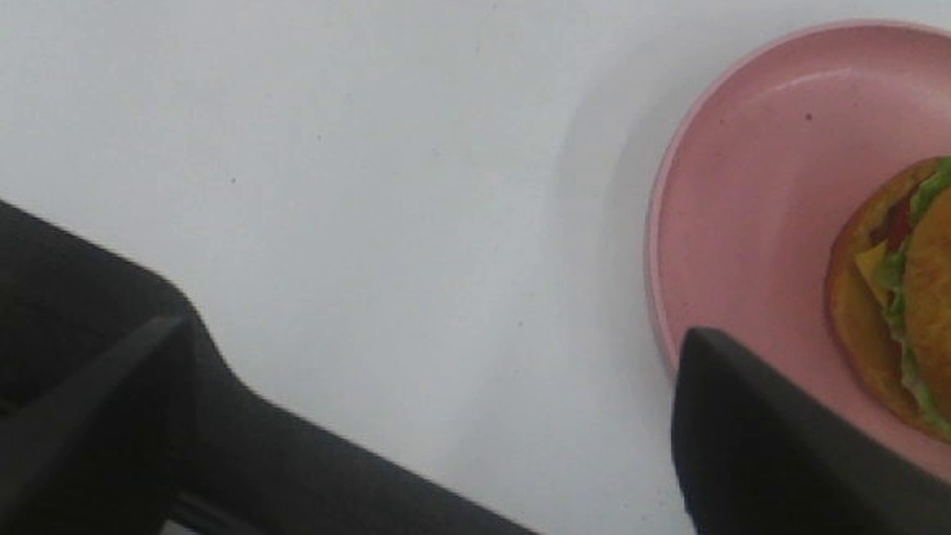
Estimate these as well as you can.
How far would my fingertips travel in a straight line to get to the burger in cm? 20.5 centimeters
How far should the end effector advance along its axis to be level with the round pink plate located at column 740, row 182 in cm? 20.6 centimeters
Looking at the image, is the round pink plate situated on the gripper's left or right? Right
